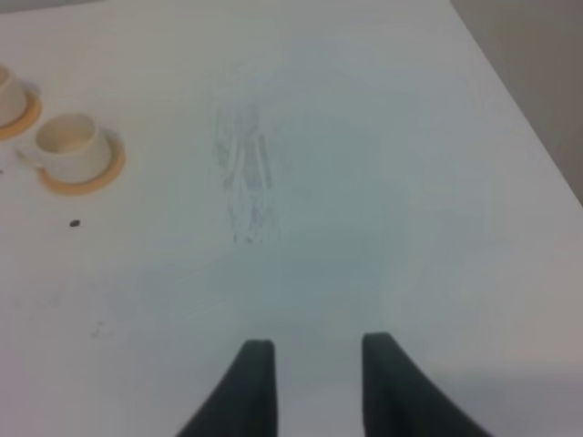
From what you can see, is the white teacup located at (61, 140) too wide to fit between fingers opened to 0.1 meters? Return a boolean.

False

Relative to the orange coaster located at (64, 188), where is the white teacup located at (61, 140) along the camera's left/right, up/down and forward/back axes? Report lengths in m.

0.005 left; 0.042 up; 0.007 forward

